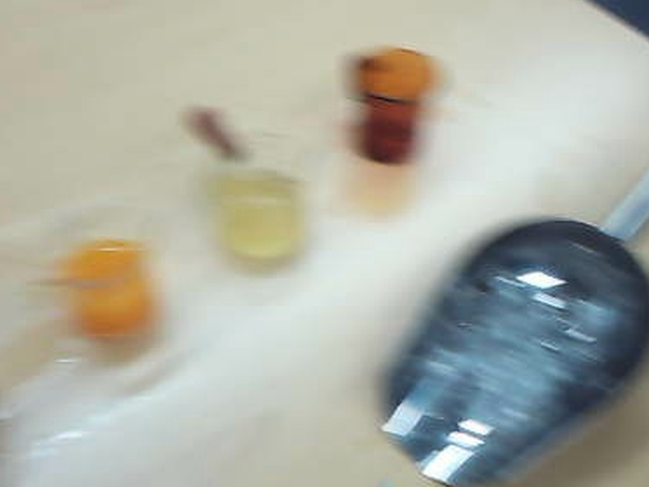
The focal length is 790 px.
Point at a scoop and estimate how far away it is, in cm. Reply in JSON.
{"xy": [522, 352], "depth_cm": 45.1}
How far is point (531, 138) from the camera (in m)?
0.596
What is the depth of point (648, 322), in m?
0.436
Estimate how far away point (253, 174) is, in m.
0.524
